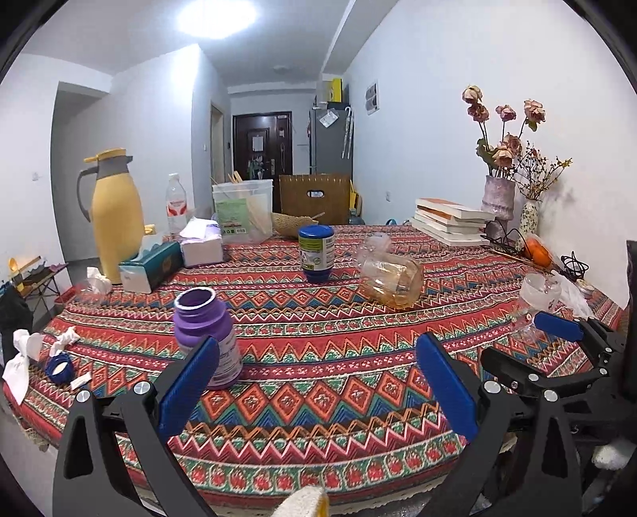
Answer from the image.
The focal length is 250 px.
Checking: how far is the spot at pixel [293, 250] from my camera right now?
[1] 1.375 m [2] 3.007 m [3] 6.578 m [4] 0.628 m

4

Check whether the distance from the camera to the spot at pixel [201, 434] is below 0.1 m.
[1] No [2] Yes

1

How far from the camera would you say the spot at pixel [269, 390] is?
[1] 0.359 m [2] 0.228 m [3] 0.145 m

2

Compare the depth of the spot at pixel [475, 251] and the spot at pixel [241, 138]. Which is farther?
[1] the spot at pixel [475, 251] [2] the spot at pixel [241, 138]

2

